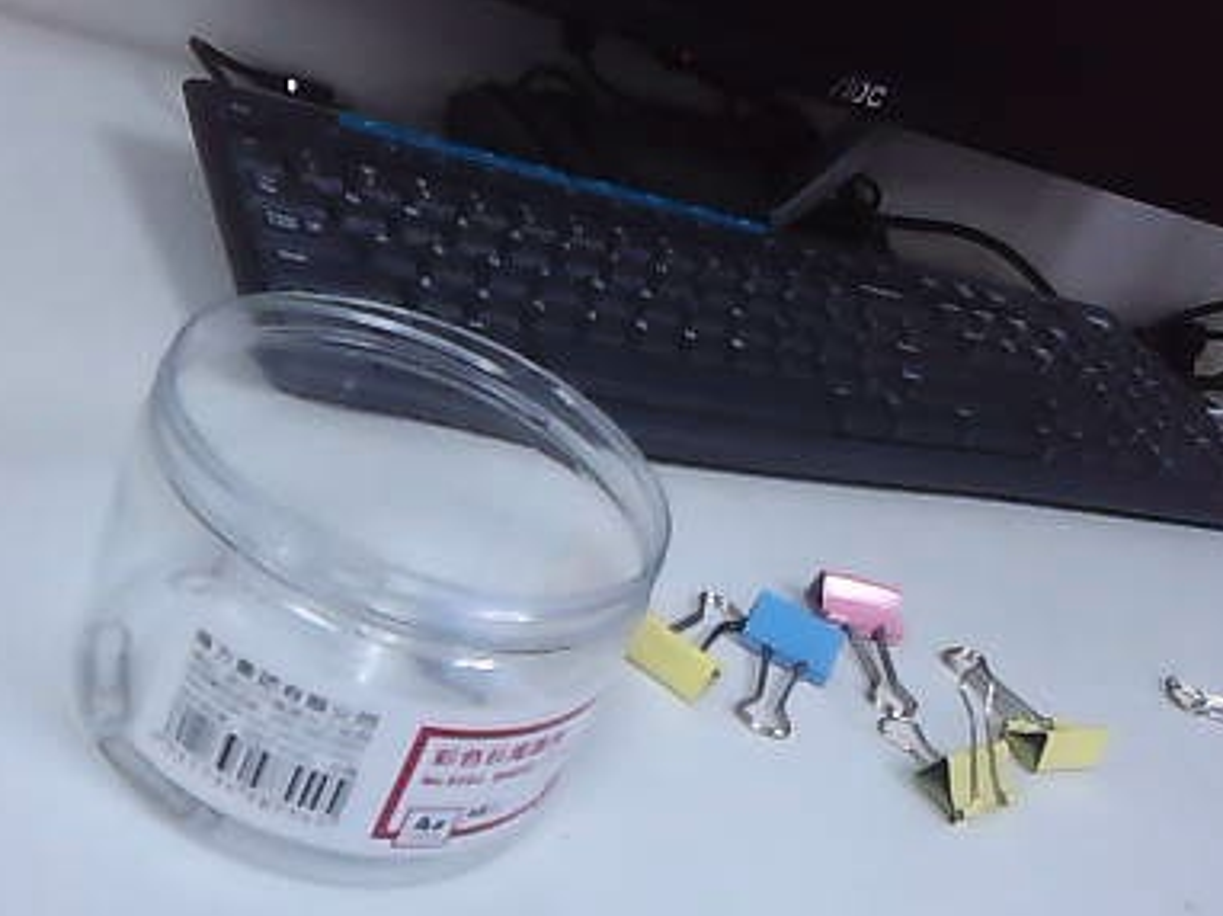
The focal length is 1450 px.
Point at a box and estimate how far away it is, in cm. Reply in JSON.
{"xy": [366, 590], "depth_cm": 22.4}
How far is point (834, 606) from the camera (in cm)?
40.7
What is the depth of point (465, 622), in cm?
23.1
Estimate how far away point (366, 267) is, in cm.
41.8
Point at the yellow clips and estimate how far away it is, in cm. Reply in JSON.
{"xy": [971, 773], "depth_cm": 36.2}
